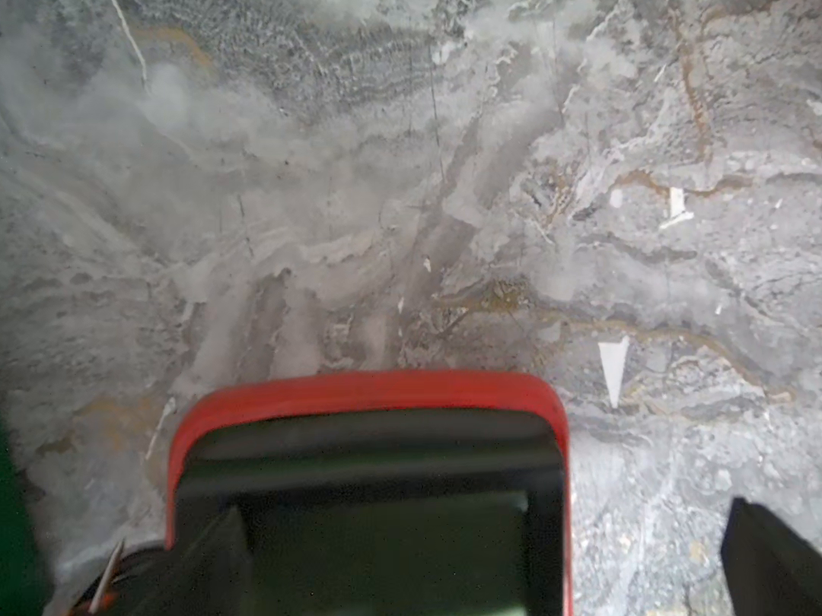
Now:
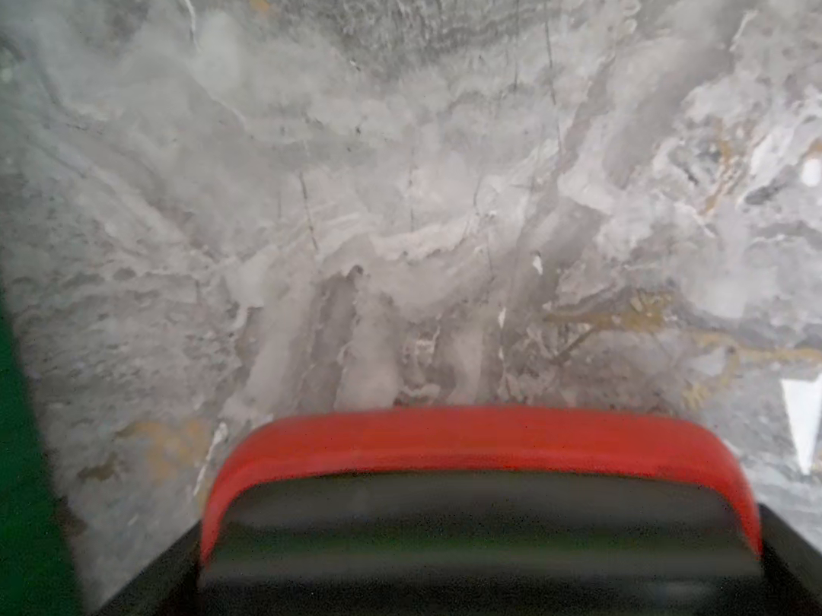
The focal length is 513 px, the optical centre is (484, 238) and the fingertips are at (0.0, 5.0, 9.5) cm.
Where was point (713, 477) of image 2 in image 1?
[539, 406]
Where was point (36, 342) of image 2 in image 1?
out of view
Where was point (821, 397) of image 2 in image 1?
[624, 353]
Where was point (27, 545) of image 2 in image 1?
[1, 506]
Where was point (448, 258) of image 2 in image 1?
[359, 261]
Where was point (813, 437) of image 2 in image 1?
[619, 382]
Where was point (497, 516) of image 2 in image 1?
[391, 439]
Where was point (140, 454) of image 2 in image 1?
[96, 428]
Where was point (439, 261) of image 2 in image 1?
[352, 263]
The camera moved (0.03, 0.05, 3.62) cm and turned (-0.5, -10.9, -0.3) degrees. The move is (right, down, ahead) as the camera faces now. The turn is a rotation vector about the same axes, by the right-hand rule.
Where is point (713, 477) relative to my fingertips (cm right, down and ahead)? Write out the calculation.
In image 1: (539, 406)
Lens distortion: small
With the camera's turn undone = (539, 406) rotated by (0.5, 10.9, 0.3) degrees = (640, 408)
Disparity in x = 640 - 713 = -73 px
Pixels from centre = 640 - 484 = 156 px
Depth = (focal length · move right - pixels from centre · move ahead) / disparity = (513 · 0.03 - 156 · 3.62) / (-73) = (15.39 - 564.72) / (-73) = -549.33 / (-73) = 7.5 cm
Right of the camera ≈ 3.4 cm
Down from the camera ≈ 3.3 cm
Offset = (right, down, depth) - fingertips = (3.4, 3.3, 7.5) - (0.0, 5.0, 9.5) = (3.4, -1.7, -2.0) cm
Is that point where the fingertips would close? no
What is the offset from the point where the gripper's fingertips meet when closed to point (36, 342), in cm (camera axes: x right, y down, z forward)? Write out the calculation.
In image 1: out of view, so can't triangulate
Depth by eye ≈ 10.1 cm
Right of the camera = (x - centre x) · depth / focal length = (36 - 484) · 10.1 / 513 = -8.8 cm
Down from the camera = (y - centre y) · depth / focal length = (342 - 238) · 10.1 / 513 = 2.0 cm
Offset = (right, down, depth) - fingertips = (-8.8, 2.0, 10.1) - (0.0, 5.0, 9.5) = (-8.8, -3.0, 0.6) cm
Is that point where the fingertips would close? no
